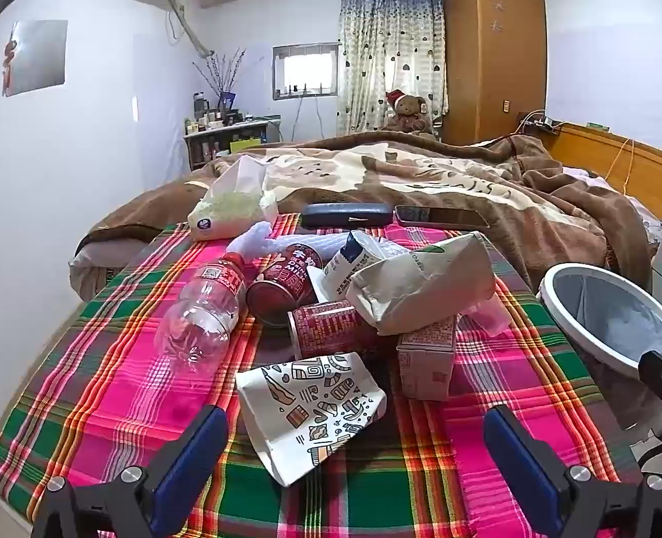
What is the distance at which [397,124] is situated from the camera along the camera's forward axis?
2.453m

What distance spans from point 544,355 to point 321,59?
2906 mm

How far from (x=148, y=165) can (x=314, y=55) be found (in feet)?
5.499

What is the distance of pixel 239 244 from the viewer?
348 mm

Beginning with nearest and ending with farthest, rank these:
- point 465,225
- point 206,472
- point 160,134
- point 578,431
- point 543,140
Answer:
1. point 206,472
2. point 578,431
3. point 465,225
4. point 543,140
5. point 160,134

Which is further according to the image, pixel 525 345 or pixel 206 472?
pixel 525 345

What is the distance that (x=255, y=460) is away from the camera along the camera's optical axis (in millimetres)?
164

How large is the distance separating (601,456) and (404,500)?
152mm

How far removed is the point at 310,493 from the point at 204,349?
127mm

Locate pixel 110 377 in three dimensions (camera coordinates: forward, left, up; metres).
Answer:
(0.228, 0.211, -0.091)

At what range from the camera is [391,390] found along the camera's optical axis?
0.697 feet

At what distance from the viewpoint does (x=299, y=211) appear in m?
0.687

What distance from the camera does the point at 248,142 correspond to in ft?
7.535

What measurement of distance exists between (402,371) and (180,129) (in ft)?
8.536

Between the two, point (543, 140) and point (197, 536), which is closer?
point (197, 536)

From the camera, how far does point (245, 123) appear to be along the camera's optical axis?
7.487 ft

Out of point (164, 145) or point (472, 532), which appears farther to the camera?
point (164, 145)

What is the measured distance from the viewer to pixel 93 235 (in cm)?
65.1

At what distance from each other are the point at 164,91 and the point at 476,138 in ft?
7.256

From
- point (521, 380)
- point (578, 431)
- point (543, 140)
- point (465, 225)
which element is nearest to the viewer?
point (578, 431)

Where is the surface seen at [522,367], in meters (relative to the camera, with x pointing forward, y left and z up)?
(0.218, -0.161, -0.078)

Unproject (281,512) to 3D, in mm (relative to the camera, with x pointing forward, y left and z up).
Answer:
(133, 31, -132)

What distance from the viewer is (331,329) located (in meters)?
0.212
